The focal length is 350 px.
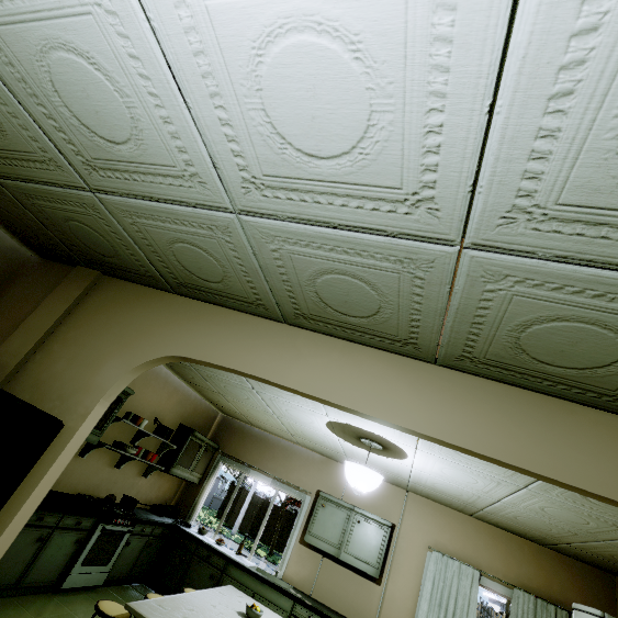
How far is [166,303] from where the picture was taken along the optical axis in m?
2.79

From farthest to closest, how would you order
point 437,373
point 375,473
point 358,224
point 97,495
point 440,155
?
point 97,495
point 375,473
point 437,373
point 358,224
point 440,155

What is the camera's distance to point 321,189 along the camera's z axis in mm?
1321

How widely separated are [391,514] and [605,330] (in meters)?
5.64

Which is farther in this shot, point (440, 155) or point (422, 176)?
point (422, 176)

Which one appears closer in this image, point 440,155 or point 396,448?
point 440,155

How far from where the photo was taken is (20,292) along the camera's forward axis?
3214 millimetres

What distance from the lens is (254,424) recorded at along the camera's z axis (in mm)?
6780

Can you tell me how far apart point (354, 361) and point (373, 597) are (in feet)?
16.8

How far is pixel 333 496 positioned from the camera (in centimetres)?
591

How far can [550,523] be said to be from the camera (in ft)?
13.2

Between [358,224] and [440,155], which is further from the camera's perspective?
[358,224]

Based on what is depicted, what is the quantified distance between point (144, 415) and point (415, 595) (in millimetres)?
4858

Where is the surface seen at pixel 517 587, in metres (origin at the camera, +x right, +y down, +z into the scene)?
(2.96, 3.95, 5.07)

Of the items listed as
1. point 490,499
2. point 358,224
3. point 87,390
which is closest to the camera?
point 358,224

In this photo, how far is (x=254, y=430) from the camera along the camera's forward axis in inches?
281

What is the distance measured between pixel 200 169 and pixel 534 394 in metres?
2.02

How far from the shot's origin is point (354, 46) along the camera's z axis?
887 mm

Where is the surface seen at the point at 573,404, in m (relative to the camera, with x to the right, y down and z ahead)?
(1.37, 0.49, 1.84)

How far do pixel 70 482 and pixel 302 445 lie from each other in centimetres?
354

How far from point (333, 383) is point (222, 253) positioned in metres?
1.02

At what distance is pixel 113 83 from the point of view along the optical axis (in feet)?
4.25

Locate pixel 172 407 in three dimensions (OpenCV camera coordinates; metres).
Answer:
(-2.32, 1.68, 6.02)
